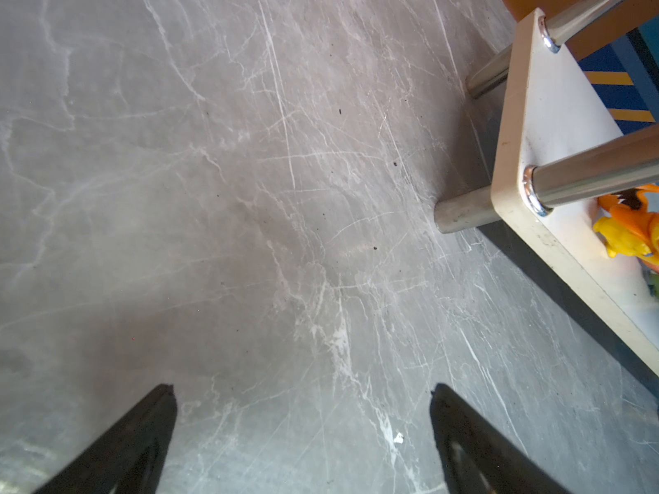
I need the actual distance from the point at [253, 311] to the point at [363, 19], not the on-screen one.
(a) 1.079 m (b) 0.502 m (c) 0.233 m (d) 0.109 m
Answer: (c)
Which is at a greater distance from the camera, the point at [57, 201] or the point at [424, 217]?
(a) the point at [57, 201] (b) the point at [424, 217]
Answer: (b)
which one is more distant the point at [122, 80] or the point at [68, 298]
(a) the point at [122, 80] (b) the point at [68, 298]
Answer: (a)
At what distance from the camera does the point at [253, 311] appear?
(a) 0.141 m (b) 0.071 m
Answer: (a)
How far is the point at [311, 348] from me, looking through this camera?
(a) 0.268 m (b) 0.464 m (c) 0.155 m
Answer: (c)
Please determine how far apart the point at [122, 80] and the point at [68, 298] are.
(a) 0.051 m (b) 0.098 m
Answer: (b)
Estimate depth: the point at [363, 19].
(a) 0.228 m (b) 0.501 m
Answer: (a)
